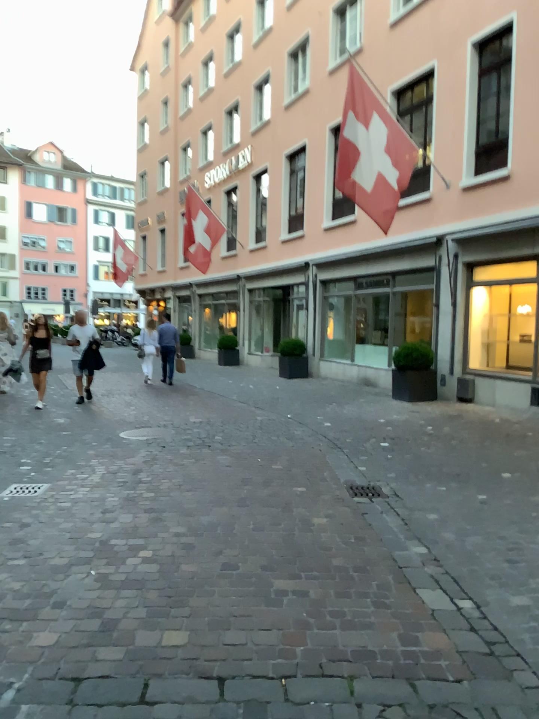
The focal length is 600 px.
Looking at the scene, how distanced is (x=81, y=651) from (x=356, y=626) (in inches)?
46.3

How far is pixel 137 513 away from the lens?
164 inches

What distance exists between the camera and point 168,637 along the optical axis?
2520mm

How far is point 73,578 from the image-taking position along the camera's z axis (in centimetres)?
308

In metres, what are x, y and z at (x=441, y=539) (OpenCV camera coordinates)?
(1.09, 1.19, 3.77)

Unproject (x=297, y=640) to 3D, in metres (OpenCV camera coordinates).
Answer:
(0.12, 1.22, 2.52)

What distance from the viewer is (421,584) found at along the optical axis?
312cm

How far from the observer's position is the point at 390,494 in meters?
4.73

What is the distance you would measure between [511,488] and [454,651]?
8.59 feet

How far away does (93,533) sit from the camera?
12.3 feet

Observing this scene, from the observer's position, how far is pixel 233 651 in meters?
2.43

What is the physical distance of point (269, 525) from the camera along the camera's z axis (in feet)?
13.0

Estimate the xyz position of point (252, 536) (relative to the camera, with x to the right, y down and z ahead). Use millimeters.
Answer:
(-99, 1161, 3740)

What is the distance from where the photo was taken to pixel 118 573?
10.4ft

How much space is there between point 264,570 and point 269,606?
0.42 meters
